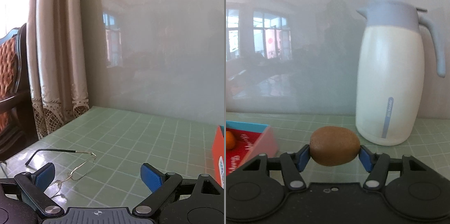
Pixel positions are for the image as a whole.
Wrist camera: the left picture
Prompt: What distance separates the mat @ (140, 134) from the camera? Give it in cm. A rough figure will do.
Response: About 34 centimetres.

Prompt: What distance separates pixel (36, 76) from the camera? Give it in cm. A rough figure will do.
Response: About 47 centimetres.

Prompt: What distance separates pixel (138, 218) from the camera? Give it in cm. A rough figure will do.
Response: About 5 centimetres.

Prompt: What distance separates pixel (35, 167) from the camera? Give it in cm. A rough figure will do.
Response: About 23 centimetres.

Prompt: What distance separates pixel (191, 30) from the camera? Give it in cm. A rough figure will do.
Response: About 36 centimetres.

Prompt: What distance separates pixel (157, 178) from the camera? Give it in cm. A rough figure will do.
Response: About 10 centimetres.

